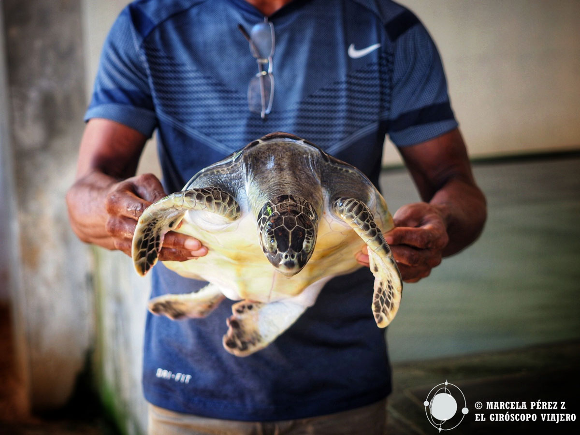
how long the sunglasses seen at (263, 75) is in centimeters? 13.1 centimeters.
I need the actual distance from the sunglasses lens seen at (261, 93) to the sunglasses seen at (263, 75), not the on-screen one. Answer in centimeters. 2.7 centimeters.
real length of the sunglasses lens seen at (261, 93) in centimeters? 5.3 centimeters.
